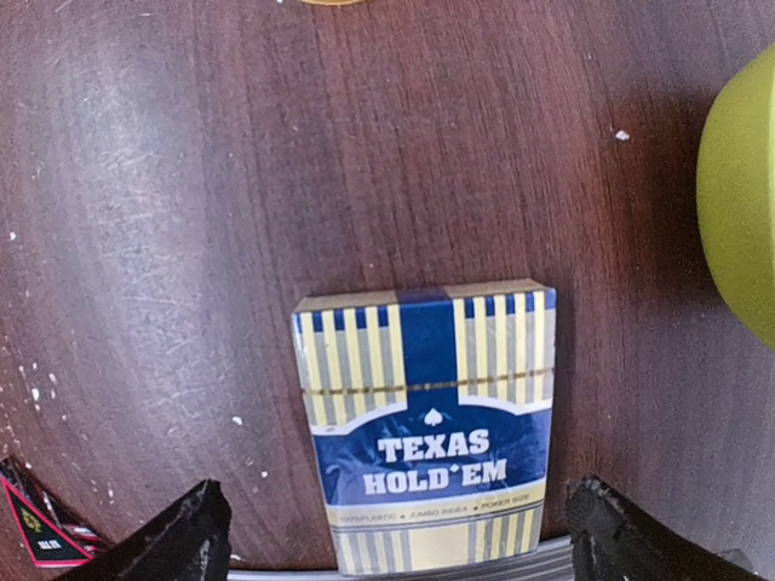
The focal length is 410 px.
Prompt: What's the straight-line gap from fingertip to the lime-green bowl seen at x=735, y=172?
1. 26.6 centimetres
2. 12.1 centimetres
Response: 2.

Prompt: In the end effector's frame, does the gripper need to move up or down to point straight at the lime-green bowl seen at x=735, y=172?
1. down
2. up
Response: 2.

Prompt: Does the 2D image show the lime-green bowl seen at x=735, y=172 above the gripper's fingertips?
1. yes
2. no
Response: 1.

